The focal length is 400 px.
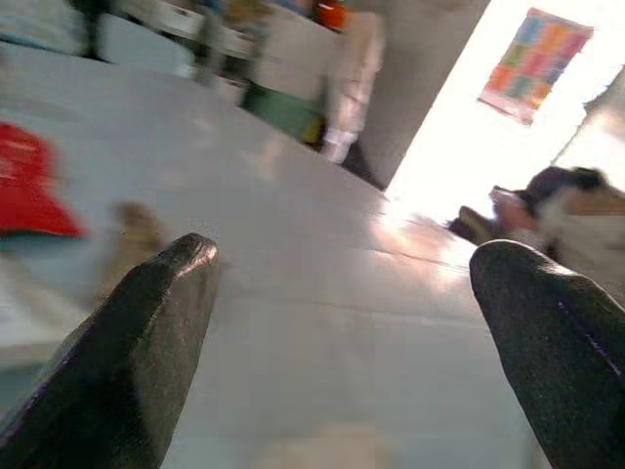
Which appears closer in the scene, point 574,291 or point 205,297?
point 574,291

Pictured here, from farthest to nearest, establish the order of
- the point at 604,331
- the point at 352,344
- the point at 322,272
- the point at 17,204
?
the point at 322,272 > the point at 352,344 > the point at 17,204 > the point at 604,331

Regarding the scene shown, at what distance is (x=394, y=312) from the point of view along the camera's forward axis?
0.346 m

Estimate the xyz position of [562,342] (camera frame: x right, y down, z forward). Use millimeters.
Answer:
(43, 20, 68)

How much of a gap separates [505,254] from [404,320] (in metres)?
0.263

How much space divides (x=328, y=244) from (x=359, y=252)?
40 millimetres

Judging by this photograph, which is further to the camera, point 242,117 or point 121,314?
point 242,117

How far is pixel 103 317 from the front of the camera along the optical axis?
0.210 feet

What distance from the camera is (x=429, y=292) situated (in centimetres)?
41.5

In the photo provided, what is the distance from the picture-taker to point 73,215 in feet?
0.843

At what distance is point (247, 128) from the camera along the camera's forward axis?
0.704 m

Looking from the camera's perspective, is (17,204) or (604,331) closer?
(604,331)

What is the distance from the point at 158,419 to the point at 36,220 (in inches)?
8.39

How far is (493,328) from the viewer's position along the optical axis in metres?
0.092

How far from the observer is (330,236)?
1.419ft

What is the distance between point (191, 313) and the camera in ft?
0.266

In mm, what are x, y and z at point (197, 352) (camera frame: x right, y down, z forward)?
(-25, 28, 88)

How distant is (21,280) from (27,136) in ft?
0.492

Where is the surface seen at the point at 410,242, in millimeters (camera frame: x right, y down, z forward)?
(132, 20, 527)

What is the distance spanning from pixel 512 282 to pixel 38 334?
182 millimetres

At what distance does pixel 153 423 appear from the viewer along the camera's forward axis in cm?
6.6

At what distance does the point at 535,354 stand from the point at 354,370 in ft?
0.641

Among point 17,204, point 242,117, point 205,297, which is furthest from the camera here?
point 242,117
